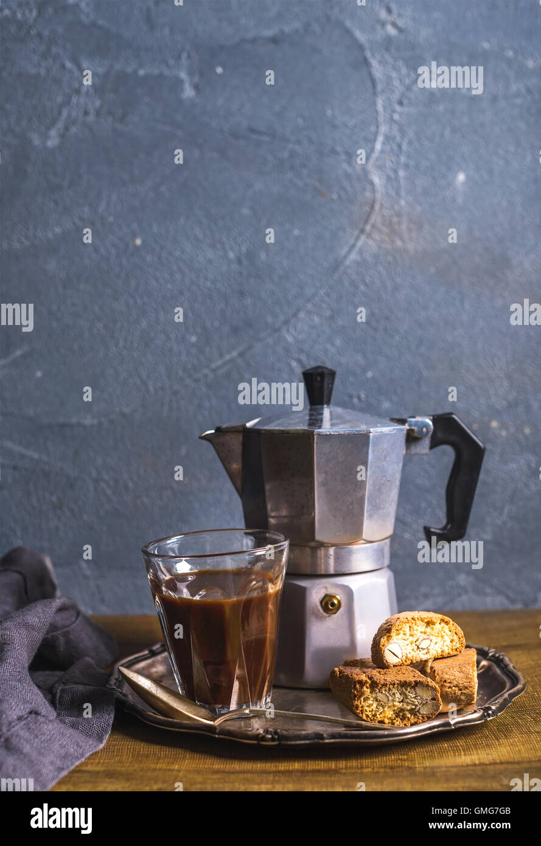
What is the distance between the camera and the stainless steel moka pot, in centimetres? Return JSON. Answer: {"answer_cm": 62.5}
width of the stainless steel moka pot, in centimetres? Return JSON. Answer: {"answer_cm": 17.3}
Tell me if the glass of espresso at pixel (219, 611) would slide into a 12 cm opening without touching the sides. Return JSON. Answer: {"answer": true}
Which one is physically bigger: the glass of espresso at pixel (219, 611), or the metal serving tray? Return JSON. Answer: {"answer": "metal serving tray"}
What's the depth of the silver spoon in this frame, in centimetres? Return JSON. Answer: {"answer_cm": 57.0}
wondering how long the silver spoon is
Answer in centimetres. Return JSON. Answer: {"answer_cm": 13.6}
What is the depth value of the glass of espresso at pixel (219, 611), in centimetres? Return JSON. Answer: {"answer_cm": 57.5}
